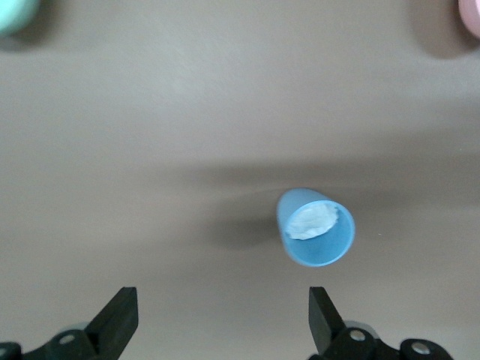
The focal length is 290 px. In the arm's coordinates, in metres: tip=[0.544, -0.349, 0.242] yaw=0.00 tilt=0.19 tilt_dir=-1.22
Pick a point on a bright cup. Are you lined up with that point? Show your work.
Bright cup: at (322, 250)
Going straight down, the gripper lands at: (222, 180)
Gap right in the picture ≈ 0.119 m
Gap up in the picture ≈ -0.073 m
Picture right, in the arm's axes = (cos(yaw), sin(yaw)) = (cos(0.00), sin(0.00)) = (1.000, 0.000)
Picture up, in the arm's axes = (-sin(yaw), cos(yaw)) = (0.000, 1.000)
Move = gap right × picture right + gap up × picture up = 0.119 × (1.000, 0.000) + (-0.073) × (0.000, 1.000) = (0.119, -0.073) m
New position = tip + move = (0.544, -0.349) + (0.119, -0.073) = (0.663, -0.422) m
Distance to move = √(0.119² + (-0.073)²) = 0.140 m
Lined up (within 0.02 m)? 0.140 ≥ 0.02, so no
